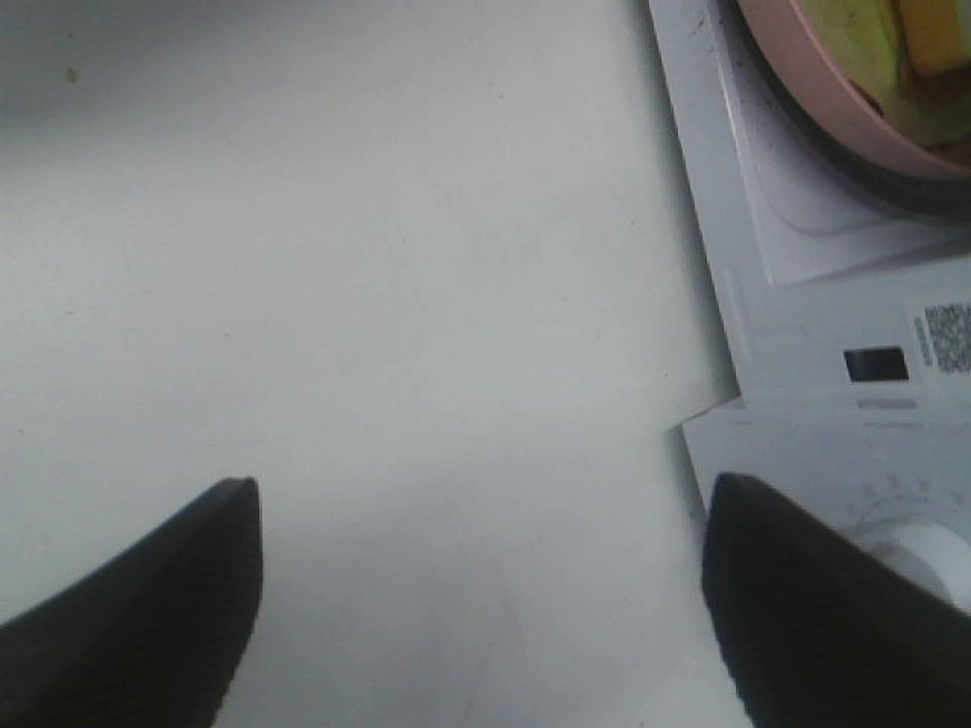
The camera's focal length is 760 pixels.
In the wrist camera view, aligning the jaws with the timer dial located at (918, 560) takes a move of twelve centimetres right and six centimetres down.
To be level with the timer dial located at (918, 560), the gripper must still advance seven centimetres.
